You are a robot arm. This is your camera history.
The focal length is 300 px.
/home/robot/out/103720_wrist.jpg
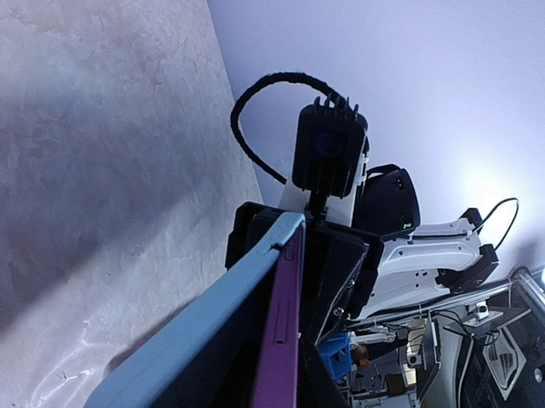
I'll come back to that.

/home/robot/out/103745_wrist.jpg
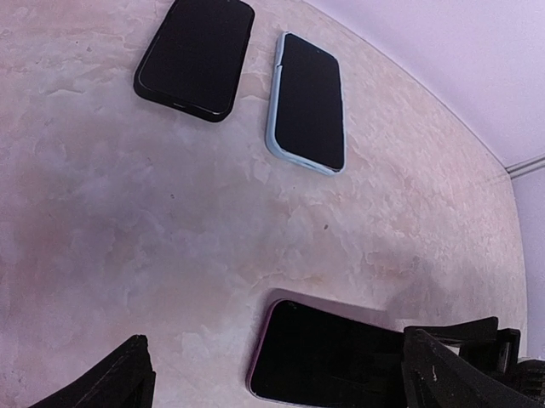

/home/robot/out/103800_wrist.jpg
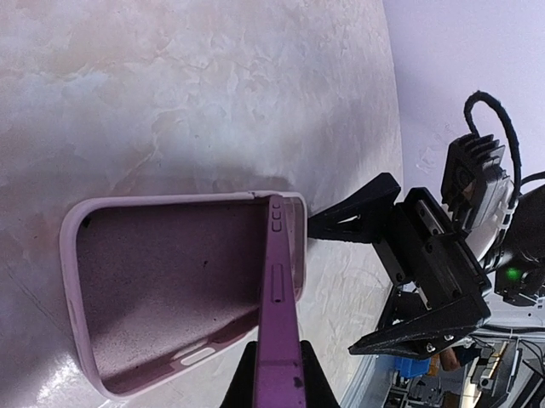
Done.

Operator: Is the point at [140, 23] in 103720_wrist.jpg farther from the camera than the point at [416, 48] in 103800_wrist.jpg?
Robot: no
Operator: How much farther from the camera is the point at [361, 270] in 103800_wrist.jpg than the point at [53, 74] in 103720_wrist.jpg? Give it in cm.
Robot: 22.5 cm
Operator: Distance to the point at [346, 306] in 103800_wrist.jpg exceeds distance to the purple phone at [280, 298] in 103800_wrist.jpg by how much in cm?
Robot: 24.2 cm
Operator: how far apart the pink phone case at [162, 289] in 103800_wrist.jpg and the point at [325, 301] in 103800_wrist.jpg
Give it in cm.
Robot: 18.7 cm
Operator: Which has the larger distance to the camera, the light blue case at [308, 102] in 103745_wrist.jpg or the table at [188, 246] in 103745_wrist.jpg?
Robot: the light blue case
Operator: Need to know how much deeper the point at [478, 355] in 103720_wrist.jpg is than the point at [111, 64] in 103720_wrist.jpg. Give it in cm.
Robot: 320.1 cm
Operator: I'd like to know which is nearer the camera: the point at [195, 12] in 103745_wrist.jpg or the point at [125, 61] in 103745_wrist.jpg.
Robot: the point at [125, 61] in 103745_wrist.jpg
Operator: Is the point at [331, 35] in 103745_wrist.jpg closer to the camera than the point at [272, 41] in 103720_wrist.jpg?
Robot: yes
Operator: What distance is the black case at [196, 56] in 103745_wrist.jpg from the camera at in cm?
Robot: 20.7 cm
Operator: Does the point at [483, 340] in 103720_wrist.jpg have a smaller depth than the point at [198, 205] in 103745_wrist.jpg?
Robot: no
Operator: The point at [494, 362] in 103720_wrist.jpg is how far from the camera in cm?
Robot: 288.7 cm
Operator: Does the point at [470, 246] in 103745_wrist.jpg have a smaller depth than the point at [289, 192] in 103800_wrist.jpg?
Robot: no
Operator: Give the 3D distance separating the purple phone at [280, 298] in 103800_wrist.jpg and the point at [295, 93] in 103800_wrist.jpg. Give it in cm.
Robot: 15.8 cm
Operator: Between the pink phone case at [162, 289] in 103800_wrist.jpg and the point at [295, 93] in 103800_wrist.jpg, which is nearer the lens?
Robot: the pink phone case at [162, 289] in 103800_wrist.jpg
